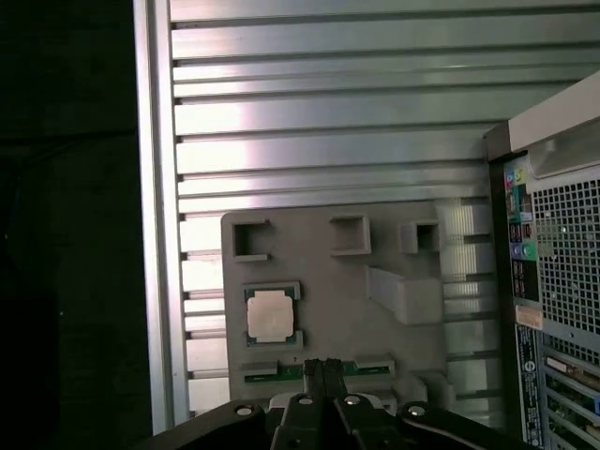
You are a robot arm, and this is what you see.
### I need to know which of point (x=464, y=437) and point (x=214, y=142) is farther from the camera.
Point (x=214, y=142).

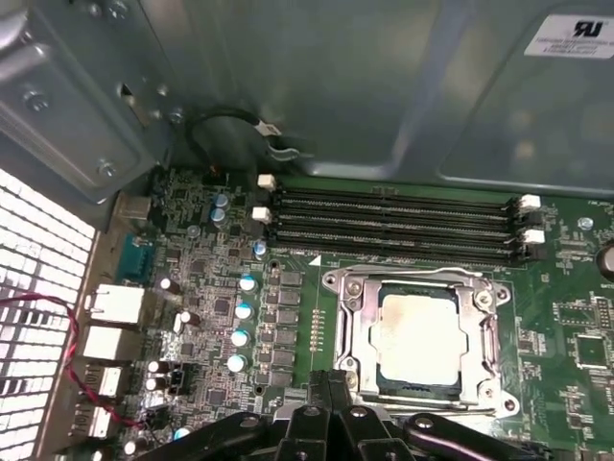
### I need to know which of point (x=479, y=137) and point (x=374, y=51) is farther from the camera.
Point (x=479, y=137).

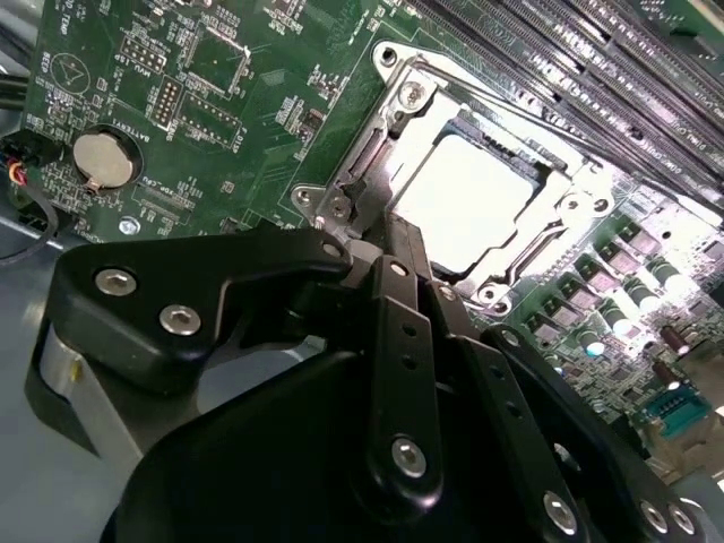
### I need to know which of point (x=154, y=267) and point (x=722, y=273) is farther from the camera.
Point (x=722, y=273).

